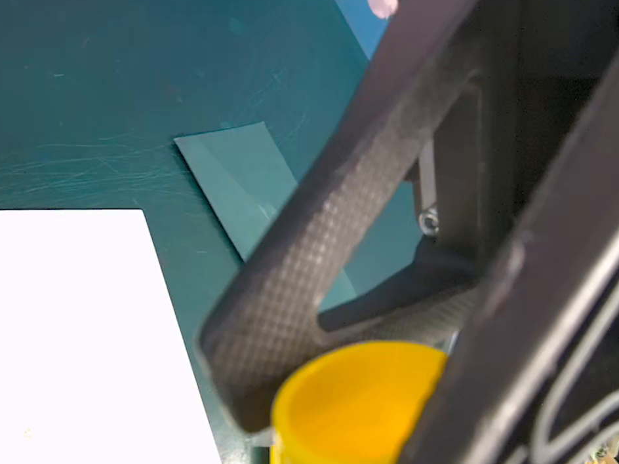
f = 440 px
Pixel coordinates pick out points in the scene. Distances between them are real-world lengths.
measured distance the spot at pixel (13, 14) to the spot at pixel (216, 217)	158 mm
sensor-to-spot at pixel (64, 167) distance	291 mm
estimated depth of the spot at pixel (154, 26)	378 mm
